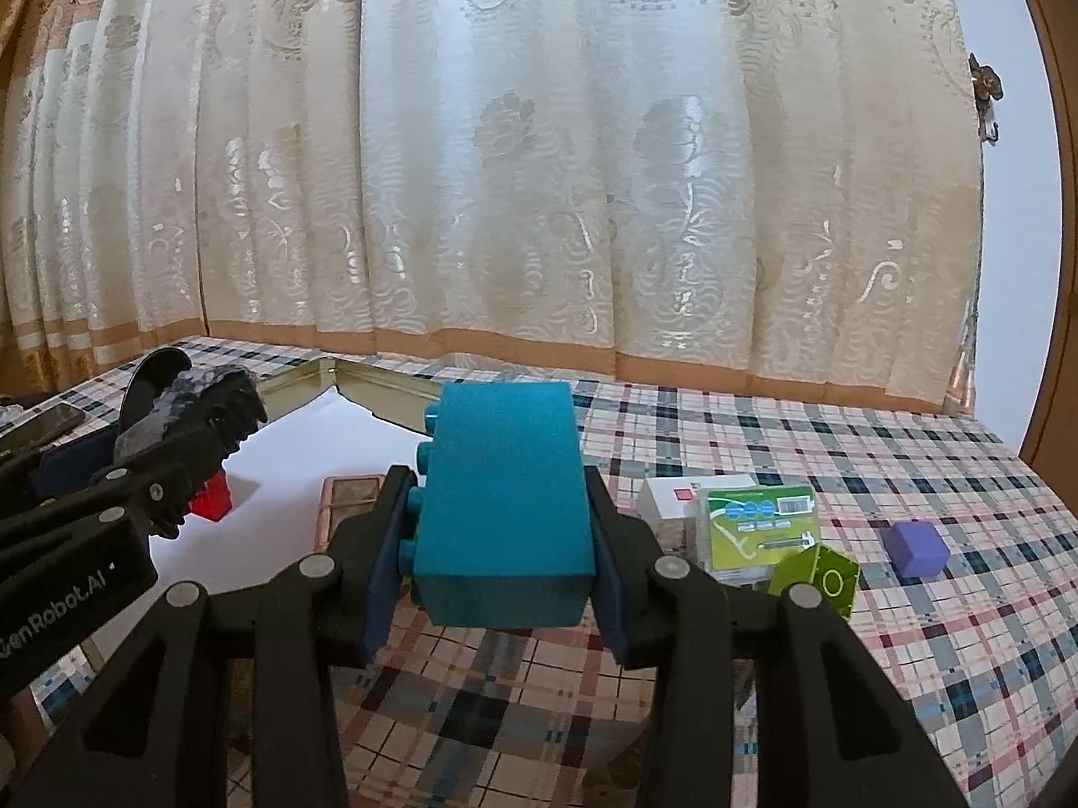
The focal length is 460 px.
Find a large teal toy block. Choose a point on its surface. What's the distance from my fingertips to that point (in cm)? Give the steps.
Where the fingertips would meet: pixel (493, 486), depth: about 12.9 cm
Large teal toy block: pixel (503, 503), depth: about 9.8 cm
Forward = object depth - fingertip depth = 9.8 - 12.9 = -3.1 cm
Right of the fingertips: about 0.2 cm
Down from the fingertips: about -0.5 cm
Total distance = sqrt(forward^2 + right^2 + down^2) = sqrt((-3.1)^2 + 0.2^2 + (-0.5)^2) = 3.1 cm
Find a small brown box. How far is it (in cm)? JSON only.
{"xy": [354, 495], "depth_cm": 25.4}
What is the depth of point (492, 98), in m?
0.434
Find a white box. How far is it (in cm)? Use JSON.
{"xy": [665, 495], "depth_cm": 25.2}
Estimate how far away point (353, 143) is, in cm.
46.5
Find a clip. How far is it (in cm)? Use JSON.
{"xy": [143, 434], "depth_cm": 13.1}
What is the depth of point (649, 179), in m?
0.410
